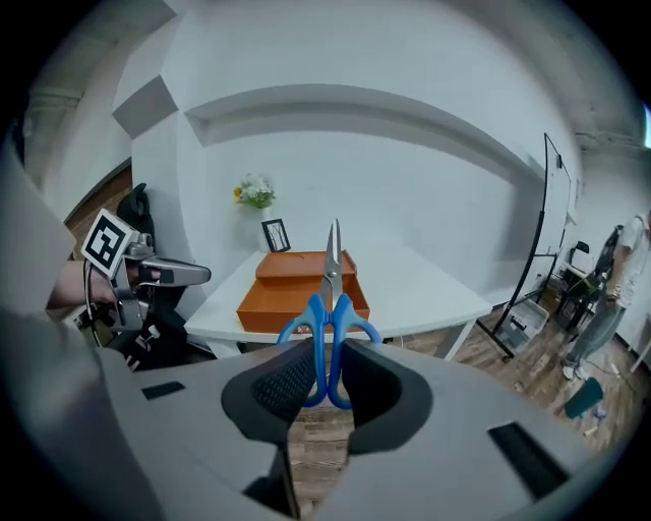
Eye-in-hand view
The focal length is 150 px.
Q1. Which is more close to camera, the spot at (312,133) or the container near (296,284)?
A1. It's the container near (296,284).

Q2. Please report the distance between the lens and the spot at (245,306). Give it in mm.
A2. The camera is 313 mm from the spot at (245,306).

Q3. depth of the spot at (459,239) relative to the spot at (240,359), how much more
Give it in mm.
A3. Something like 954 mm.

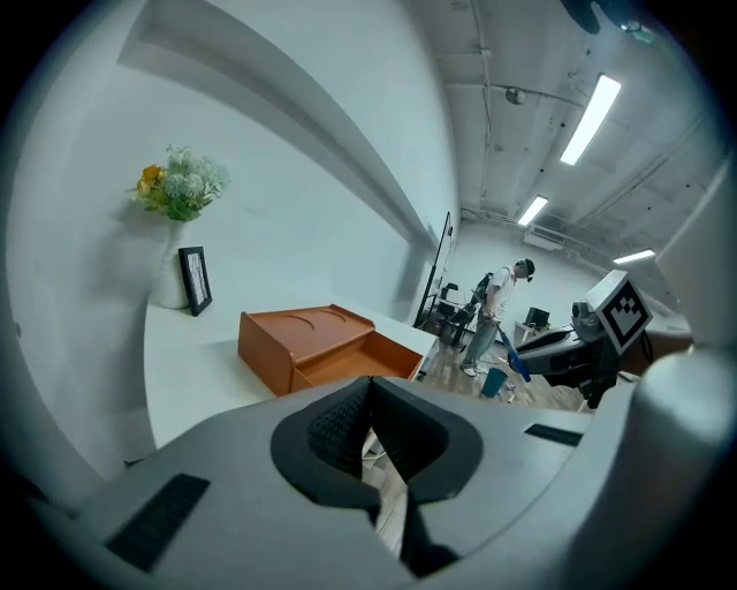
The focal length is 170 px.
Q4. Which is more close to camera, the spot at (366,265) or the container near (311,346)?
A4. It's the container near (311,346).

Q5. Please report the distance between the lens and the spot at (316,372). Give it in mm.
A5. The camera is 310 mm from the spot at (316,372).

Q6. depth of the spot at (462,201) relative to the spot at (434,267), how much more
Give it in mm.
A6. Something like 2542 mm.

